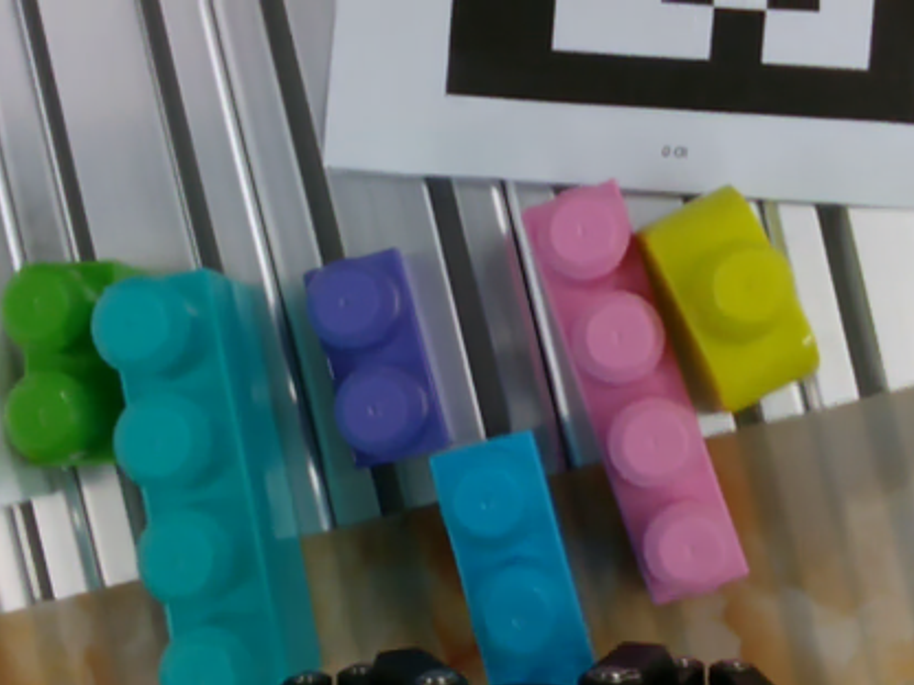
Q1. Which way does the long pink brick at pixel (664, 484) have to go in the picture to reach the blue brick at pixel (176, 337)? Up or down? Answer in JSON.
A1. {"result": "up"}

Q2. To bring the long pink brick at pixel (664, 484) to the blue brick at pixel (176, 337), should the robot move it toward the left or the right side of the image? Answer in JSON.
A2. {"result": "left"}

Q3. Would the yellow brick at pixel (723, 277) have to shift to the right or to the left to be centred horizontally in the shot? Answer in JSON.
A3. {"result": "left"}

